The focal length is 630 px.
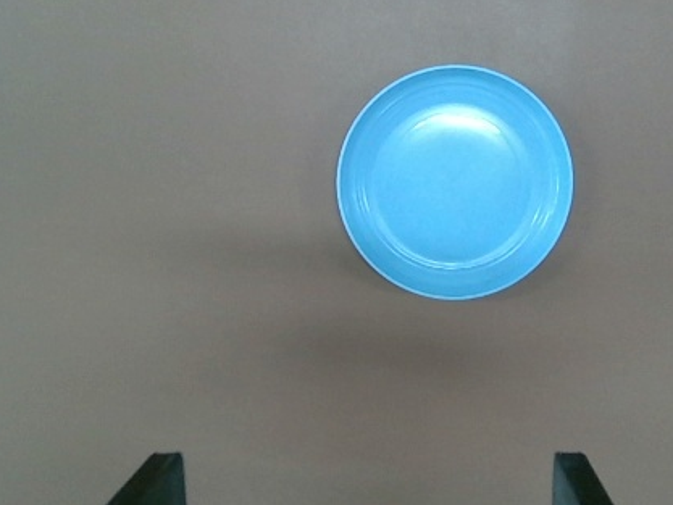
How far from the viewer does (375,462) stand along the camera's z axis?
59.6cm

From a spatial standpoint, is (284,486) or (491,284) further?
(284,486)

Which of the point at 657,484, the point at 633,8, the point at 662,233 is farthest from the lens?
the point at 657,484

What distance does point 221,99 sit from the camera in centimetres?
54.4

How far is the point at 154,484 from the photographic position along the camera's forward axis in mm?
141

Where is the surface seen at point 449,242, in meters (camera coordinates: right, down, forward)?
(0.099, -0.008, 0.537)

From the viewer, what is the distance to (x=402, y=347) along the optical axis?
570mm

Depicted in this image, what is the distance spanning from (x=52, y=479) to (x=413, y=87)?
50.1 centimetres

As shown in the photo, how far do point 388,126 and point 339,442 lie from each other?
0.971 ft

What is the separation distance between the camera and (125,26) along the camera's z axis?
541mm

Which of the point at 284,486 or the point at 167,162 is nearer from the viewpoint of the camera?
the point at 167,162

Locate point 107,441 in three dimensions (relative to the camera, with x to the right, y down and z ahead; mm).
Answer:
(-213, 177, 622)

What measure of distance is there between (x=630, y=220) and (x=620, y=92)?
0.111m

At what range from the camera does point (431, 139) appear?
0.524 meters

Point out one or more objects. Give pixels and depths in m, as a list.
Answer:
- blue plate (454,184): 0.529 m

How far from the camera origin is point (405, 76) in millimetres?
497

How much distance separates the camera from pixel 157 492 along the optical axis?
5.58 inches

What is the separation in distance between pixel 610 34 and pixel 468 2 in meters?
0.123
